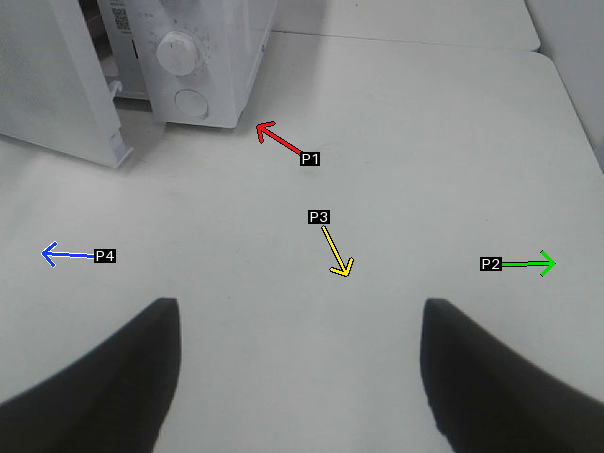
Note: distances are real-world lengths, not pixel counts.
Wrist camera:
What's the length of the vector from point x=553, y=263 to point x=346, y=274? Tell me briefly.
As the crow flies, point x=553, y=263 to point x=346, y=274 is 0.191 m.
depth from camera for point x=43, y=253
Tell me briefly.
The z-distance from the camera to point x=43, y=253 is 0.429 m.
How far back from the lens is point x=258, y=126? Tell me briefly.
Along the camera's viewing axis, point x=258, y=126 is 0.549 m out.
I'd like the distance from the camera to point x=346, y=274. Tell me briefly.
Along the camera's viewing axis, point x=346, y=274 is 0.421 m out.
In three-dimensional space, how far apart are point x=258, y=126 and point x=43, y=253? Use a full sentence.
In the real scene, point x=258, y=126 and point x=43, y=253 are separated by 0.260 m, point to point.
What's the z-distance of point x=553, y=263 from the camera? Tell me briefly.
The depth at point x=553, y=263 is 0.436 m.
